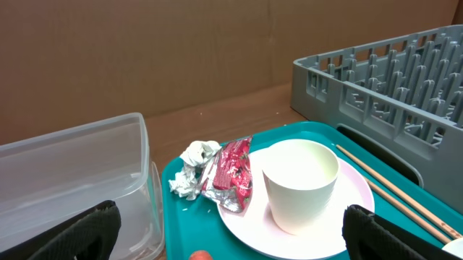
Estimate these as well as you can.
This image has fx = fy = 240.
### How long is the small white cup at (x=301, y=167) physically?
10.1 centimetres.

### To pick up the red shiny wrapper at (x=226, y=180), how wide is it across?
6.5 centimetres.

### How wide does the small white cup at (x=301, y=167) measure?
6.5 centimetres.

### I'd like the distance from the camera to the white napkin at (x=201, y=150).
34.0 centimetres.

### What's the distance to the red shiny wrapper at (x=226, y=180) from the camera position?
29.6 centimetres.

